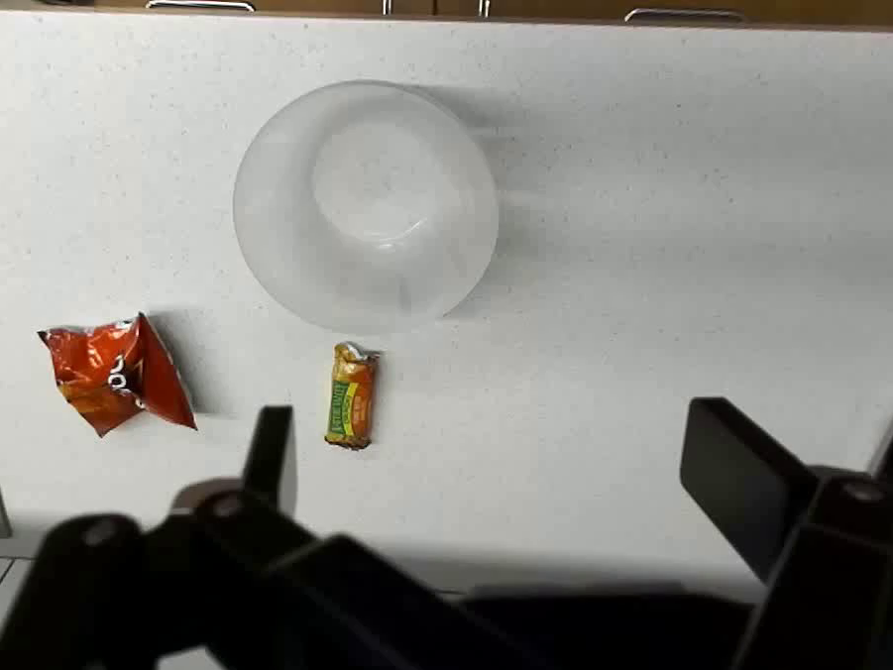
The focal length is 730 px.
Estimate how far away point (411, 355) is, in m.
0.692
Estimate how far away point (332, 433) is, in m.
0.726
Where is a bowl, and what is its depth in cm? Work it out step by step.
Pixel: (273, 218)
Edge pixels: (233, 208), (500, 208)
Apparent size = 500 - 233 = 267 px
Real size ~ 19.9 cm
Depth = focal length * real size / apparent size = 730 * 19.9 / 267 = 54.4 cm
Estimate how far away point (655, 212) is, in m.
0.595
